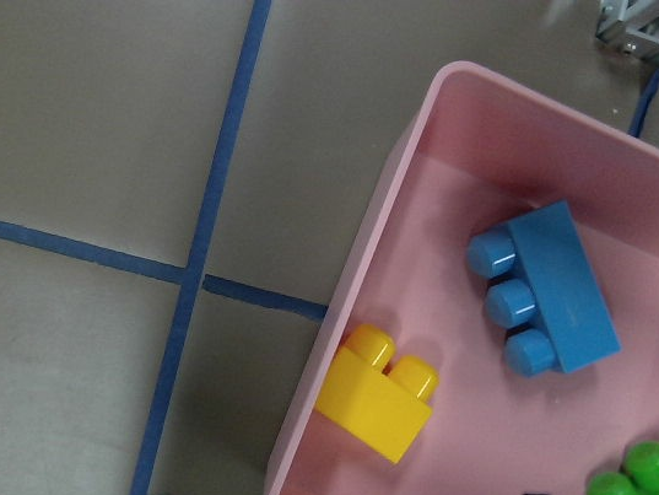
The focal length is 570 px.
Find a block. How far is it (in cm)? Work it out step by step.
Location: (545, 297)
Edges: (512, 220), (570, 371)
Apparent span = sqrt((570 - 512)^2 + (371 - 220)^2) = 162 px
True span ≈ 9.7 cm
Depth = focal length * true span / apparent span = 570 * 9.7 / 162 = 34.1 cm
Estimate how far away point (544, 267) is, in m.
0.337
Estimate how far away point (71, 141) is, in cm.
34.3
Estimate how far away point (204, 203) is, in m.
0.351
